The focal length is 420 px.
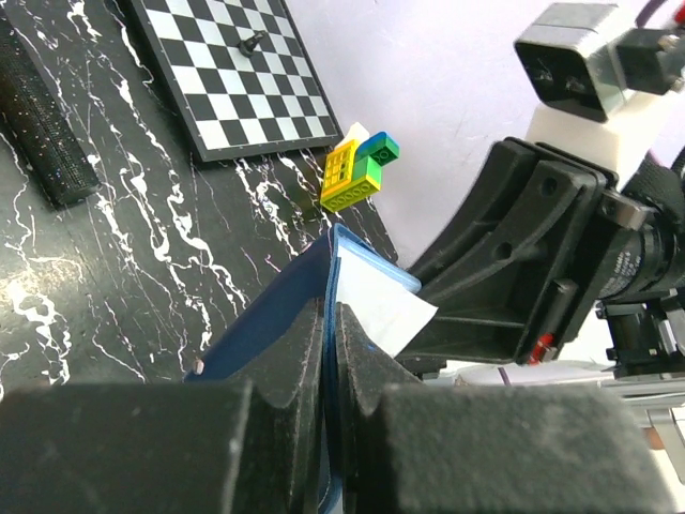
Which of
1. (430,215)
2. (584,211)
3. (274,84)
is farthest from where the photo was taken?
(430,215)

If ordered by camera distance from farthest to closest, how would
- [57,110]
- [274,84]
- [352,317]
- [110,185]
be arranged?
[274,84], [110,185], [57,110], [352,317]

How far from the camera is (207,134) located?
1.645 feet

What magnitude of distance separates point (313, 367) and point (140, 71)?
513mm

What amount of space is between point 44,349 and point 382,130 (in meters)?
0.605

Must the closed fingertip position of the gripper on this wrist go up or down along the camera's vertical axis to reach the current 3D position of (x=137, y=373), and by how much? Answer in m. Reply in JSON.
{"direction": "down", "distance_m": 0.086}

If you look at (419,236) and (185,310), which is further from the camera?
(419,236)

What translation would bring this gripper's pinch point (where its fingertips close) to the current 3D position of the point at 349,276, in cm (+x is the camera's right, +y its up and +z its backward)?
(0.8, 1.2, -1.3)

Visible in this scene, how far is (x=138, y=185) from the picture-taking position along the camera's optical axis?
439mm

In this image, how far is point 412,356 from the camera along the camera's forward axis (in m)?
0.204

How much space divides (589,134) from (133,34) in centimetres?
50.8

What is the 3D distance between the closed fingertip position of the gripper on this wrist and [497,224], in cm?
10.4

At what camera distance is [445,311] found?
198 millimetres

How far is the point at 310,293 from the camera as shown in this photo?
0.510ft

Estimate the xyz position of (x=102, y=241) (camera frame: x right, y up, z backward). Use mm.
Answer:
(-220, 18, -394)

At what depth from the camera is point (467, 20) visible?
62.3cm

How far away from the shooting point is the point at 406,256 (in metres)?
0.815

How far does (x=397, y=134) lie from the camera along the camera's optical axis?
0.737 m

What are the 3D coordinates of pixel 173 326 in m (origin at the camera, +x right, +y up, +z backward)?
(-0.163, -0.066, -0.424)

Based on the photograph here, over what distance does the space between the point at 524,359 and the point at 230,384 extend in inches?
8.16

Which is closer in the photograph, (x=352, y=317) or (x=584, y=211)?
(x=352, y=317)

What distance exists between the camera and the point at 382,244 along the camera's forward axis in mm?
772

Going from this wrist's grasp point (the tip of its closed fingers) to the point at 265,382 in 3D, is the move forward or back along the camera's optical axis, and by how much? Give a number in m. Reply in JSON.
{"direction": "back", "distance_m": 0.072}

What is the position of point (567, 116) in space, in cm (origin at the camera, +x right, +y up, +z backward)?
(10.7, 6.6, -19.1)

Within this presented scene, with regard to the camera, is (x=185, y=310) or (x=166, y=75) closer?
(x=185, y=310)

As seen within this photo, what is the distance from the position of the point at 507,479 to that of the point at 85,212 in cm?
44.1

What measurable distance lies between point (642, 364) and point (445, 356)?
33.3 centimetres
